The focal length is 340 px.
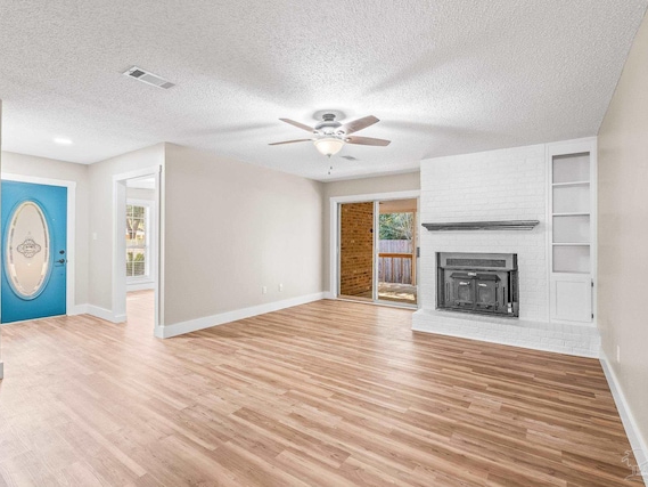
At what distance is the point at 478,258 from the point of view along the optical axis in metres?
4.86

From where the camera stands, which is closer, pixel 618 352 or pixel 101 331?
pixel 618 352

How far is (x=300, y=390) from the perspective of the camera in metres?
2.88

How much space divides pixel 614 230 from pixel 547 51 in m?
1.68

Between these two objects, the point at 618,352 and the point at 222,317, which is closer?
the point at 618,352

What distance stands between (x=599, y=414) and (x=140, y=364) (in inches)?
159

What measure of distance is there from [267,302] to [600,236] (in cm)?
480

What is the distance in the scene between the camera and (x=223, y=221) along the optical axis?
5221mm

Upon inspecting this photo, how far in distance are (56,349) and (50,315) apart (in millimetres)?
2022

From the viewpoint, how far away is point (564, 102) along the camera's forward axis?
124 inches

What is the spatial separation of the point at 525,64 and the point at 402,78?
2.86 feet

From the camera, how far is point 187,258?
4.67 metres

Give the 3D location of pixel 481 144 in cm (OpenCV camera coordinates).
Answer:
(207, -131, 447)

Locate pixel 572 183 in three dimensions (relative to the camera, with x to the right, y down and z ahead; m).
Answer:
(3.16, -0.77, 4.31)

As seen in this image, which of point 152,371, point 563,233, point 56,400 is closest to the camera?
point 56,400

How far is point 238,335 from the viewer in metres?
4.51

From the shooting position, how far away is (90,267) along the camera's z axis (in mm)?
5719

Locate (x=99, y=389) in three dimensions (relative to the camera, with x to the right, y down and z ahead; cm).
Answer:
(-192, 125, 286)

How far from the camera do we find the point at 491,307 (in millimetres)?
4622

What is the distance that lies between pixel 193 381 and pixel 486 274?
3.88 m

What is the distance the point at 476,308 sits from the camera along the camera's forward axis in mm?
4703

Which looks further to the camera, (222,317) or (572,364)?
(222,317)

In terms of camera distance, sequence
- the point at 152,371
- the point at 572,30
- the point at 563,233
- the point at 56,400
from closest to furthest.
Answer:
the point at 572,30 < the point at 56,400 < the point at 152,371 < the point at 563,233
